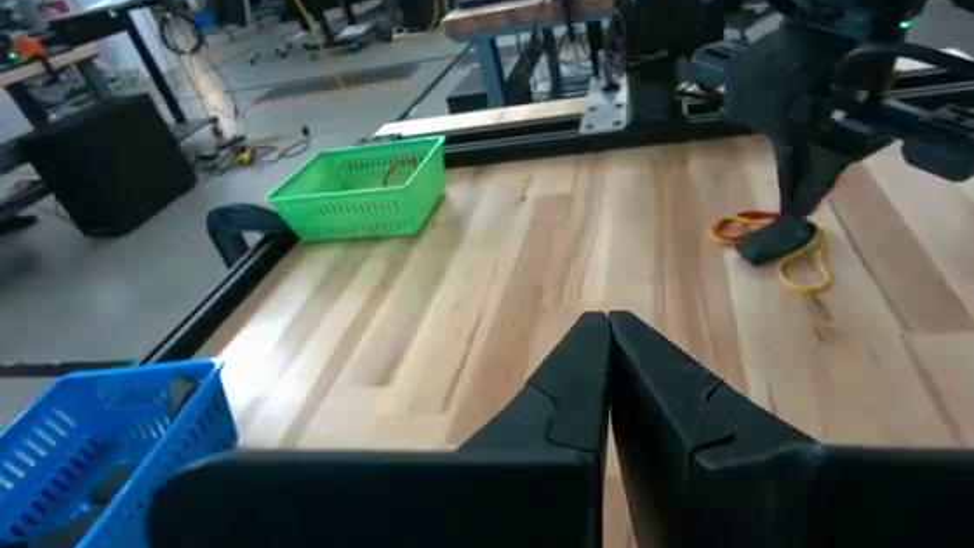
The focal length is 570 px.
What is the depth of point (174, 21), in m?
3.753
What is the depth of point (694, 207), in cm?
48.2
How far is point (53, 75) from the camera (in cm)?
294.5
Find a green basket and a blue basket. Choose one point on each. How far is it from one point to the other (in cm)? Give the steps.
Green basket: pixel (366, 192), depth ≈ 50.3 cm
Blue basket: pixel (98, 425), depth ≈ 34.8 cm
Offset across the image ≈ 19.6 cm
Depth offset = 50.3 - 34.8 = 15.5 cm
Distance = √(offset across the image² + depth offset²) = √(19.6² + 15.5²) = 25.0 cm
